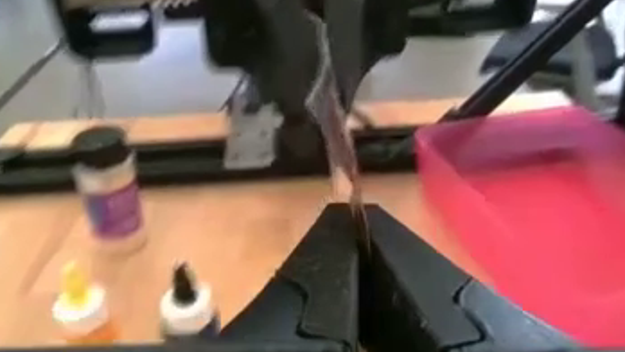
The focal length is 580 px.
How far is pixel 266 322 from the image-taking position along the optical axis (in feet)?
0.213

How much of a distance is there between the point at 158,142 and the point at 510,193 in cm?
38.5

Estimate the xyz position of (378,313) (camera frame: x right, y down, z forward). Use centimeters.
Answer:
(1.0, 2.0, 8.8)

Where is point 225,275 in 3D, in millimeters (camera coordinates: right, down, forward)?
(-73, 82, 490)

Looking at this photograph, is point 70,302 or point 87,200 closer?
point 70,302

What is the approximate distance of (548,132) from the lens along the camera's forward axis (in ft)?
2.029

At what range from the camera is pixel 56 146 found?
2.194 ft

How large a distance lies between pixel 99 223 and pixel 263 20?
1.247 ft

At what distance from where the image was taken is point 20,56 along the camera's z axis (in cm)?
365.4

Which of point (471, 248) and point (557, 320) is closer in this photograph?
point (557, 320)

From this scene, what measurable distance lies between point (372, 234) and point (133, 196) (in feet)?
1.469

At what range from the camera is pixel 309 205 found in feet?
1.874

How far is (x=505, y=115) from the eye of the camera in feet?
1.957

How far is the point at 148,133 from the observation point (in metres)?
0.704

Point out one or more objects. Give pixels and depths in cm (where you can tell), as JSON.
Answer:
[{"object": "purple-labelled jar", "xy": [108, 184], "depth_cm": 48.4}, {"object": "black cap", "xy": [185, 297], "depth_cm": 32.9}, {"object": "pink plastic bin", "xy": [595, 221], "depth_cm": 53.2}, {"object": "orange packet", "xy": [336, 135]}]

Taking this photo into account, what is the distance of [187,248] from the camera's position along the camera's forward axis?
0.523 m

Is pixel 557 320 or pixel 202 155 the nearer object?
pixel 557 320

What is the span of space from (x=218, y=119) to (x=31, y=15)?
4434mm
